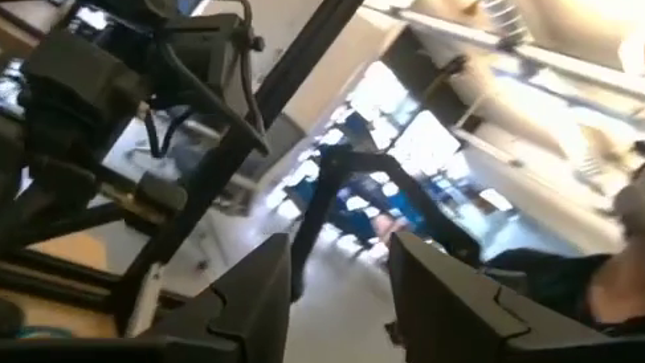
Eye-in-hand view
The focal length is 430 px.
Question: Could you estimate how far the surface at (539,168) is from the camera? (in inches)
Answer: 195.3

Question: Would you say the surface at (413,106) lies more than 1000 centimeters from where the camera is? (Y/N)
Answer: N.

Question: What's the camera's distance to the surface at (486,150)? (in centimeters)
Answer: 519.6

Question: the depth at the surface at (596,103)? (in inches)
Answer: 139.5

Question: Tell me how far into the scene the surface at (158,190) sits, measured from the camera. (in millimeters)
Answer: 284

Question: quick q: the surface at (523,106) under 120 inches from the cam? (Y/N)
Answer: N.

